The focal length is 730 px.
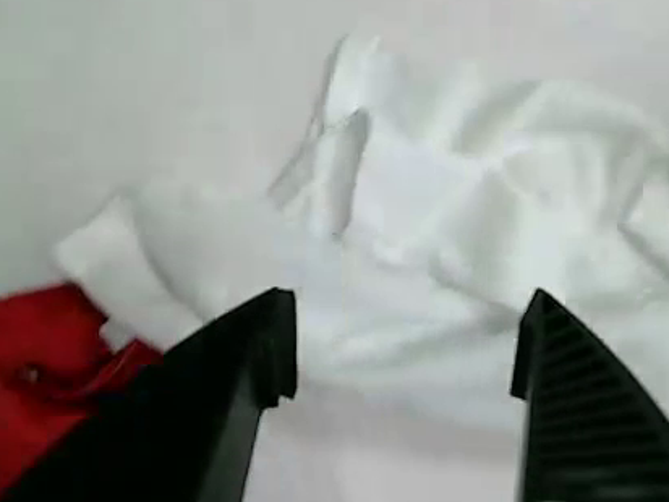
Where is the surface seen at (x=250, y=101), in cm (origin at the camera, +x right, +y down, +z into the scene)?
(-4.5, -7.9, 38.3)

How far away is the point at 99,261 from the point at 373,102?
0.546 ft

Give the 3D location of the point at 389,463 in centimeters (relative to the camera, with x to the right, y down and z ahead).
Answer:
(2.4, 9.3, 32.8)

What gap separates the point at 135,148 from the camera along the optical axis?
15.64 inches

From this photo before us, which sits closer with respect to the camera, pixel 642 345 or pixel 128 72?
pixel 642 345

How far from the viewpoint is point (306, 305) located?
352 mm

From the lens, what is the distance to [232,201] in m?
0.374

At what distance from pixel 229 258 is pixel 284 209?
37 mm

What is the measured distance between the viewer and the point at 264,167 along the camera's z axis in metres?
0.373

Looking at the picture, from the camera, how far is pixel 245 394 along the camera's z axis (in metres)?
0.113

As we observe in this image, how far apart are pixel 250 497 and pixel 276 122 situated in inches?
7.20

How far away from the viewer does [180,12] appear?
0.408 meters

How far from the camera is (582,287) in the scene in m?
0.319

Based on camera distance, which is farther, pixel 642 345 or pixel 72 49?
pixel 72 49

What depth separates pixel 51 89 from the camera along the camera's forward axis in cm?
42.2

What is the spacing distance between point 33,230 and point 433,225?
0.222 metres

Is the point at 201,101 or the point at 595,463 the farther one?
the point at 201,101

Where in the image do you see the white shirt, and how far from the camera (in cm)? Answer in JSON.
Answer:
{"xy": [494, 227], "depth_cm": 33.4}
